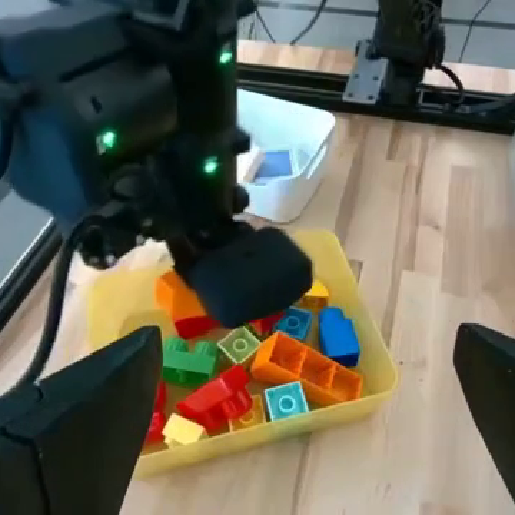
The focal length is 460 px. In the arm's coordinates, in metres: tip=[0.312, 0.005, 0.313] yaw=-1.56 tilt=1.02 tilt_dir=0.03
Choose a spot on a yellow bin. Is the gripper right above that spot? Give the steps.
Yellow bin: at (372, 375)
Where the gripper would land: below the picture
Offset right in the picture: about 0.071 m
Offset up in the picture: about 0.128 m
Picture right, in the arm's axes = (cos(yaw), sin(yaw)) = (cos(-1.56), sin(-1.56)) = (0.011, -1.000)
Picture up, in the arm's axes = (-sin(yaw), cos(yaw)) = (1.000, 0.011)
Move = offset right * picture right + offset up * picture up = 0.071 * (0.011, -1.000) + 0.128 * (1.000, 0.011) = (0.129, -0.070) m
Goal = tip + move = (0.312, 0.005) + (0.129, -0.070) = (0.441, -0.065) m
Length of the move = sqrt(0.129^2 + (-0.070)^2) = 0.147 m
Lined up (within 0.02 m)? 0.147 >= 0.02, so no
